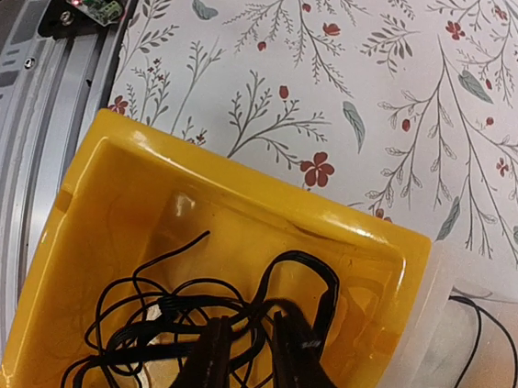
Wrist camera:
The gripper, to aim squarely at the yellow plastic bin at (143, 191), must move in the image up.
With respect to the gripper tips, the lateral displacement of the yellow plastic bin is 1.8 inches to the left.
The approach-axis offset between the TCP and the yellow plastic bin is 2.0 inches.
